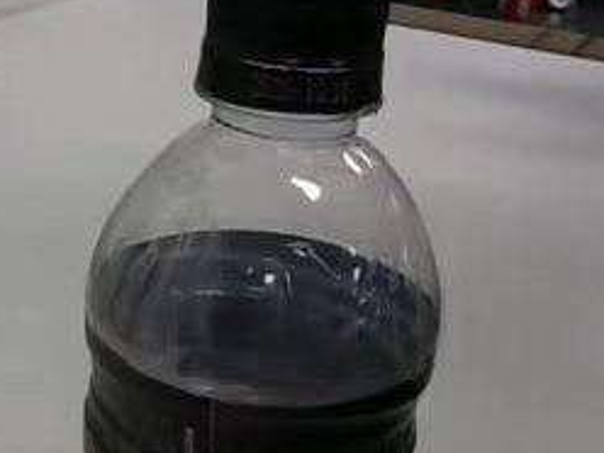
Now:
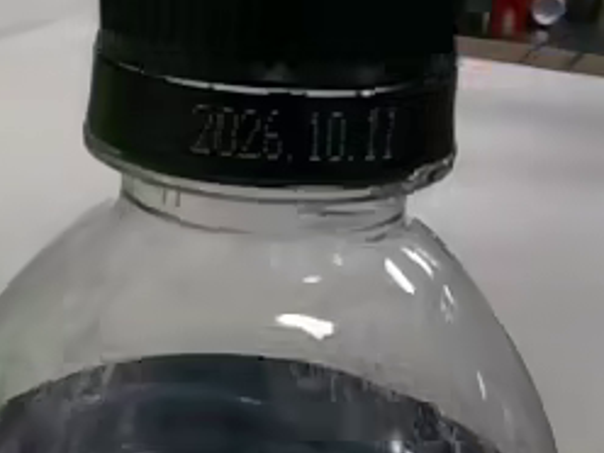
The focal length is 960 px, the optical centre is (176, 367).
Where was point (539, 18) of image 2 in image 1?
[553, 1]
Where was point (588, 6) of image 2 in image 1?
out of view
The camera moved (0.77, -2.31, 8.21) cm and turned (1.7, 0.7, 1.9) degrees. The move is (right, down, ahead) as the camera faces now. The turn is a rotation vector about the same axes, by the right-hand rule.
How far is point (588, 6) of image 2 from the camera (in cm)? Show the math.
In image 1: out of view, so can't triangulate
Estimated depth ≈ 167.3 cm
